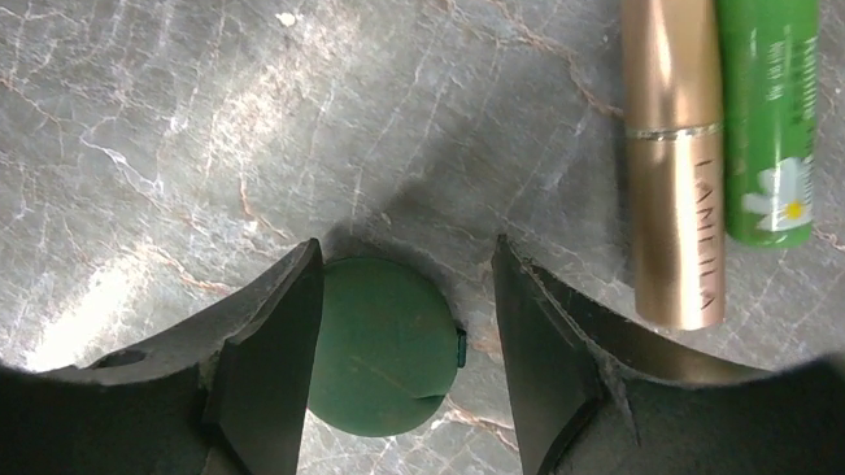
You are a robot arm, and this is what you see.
1. If you counted objects on each side of the photo's vertical midline, which side's count, left or right, would leave out the gold tube?
left
2. If the gripper moved left, as seen from its wrist camera, would that carry it toward the gold tube?
no
